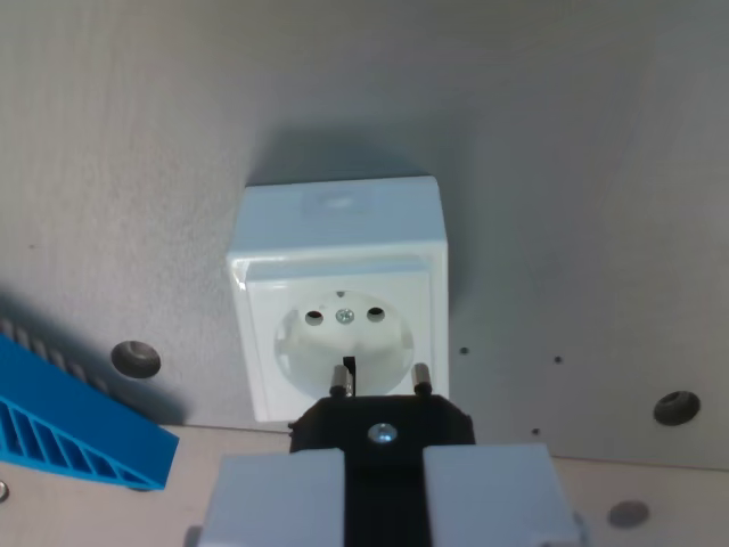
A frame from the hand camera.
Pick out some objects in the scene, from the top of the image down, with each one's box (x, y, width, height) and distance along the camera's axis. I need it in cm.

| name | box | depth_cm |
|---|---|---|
| white power socket | [228, 177, 221, 245] | 18.7 |
| blue plastic part | [0, 335, 179, 155] | 23.4 |

